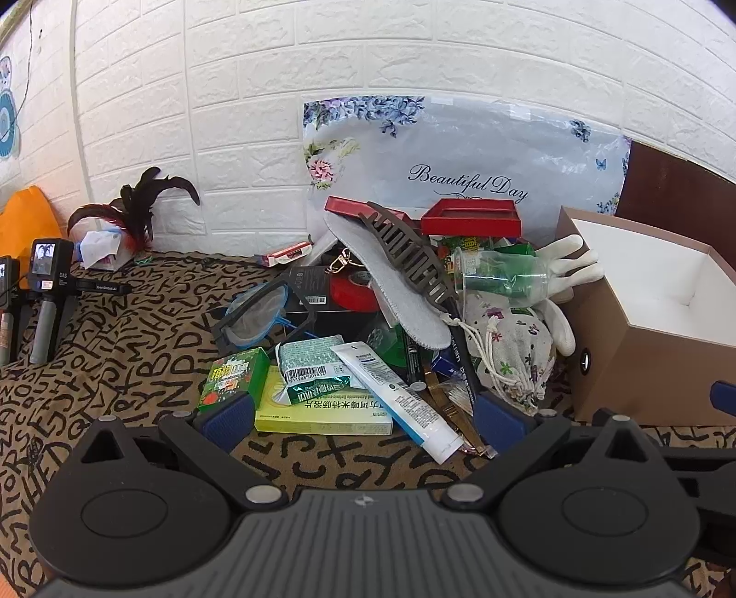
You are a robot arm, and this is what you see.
The white tube at (x=415, y=416) is approximately 1 inch in width.
The camera is separated from the white tube at (x=415, y=416) by 10 inches.
